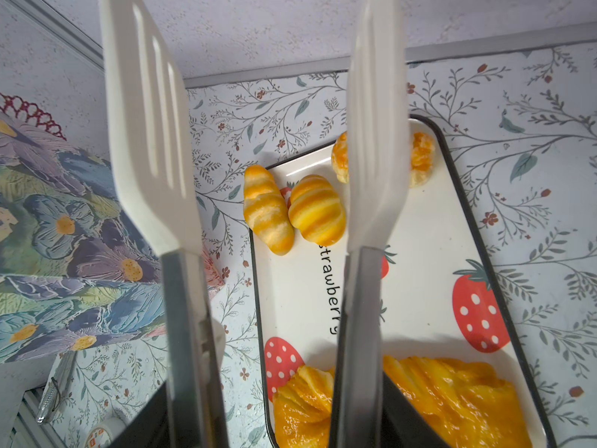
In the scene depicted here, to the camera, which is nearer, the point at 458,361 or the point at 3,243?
the point at 3,243

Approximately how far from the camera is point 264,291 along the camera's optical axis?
35.1 cm

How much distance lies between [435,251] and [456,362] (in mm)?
101

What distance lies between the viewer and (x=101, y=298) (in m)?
0.242

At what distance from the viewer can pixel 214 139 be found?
18.22 inches

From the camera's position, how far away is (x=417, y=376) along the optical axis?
24.6cm

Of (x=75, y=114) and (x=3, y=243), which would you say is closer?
(x=3, y=243)

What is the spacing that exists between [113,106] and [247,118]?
412 millimetres

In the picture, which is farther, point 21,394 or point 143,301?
point 21,394

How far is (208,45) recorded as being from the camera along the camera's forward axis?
0.455m

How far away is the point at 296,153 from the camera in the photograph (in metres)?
0.388

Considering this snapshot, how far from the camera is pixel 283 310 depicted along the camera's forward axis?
340 mm

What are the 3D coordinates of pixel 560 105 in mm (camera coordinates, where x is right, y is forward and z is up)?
(269, 278, 116)

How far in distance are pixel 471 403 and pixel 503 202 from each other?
0.606 ft

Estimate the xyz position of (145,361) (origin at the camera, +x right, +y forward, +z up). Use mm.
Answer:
(-265, 416, -221)

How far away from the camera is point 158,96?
0.071 meters

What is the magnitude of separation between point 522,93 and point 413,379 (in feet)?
1.008

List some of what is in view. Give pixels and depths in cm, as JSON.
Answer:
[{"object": "bun", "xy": [421, 159], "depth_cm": 27.4}, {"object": "tray", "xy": [427, 252], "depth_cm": 29.1}, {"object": "braided loaf", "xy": [458, 403], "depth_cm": 22.6}]
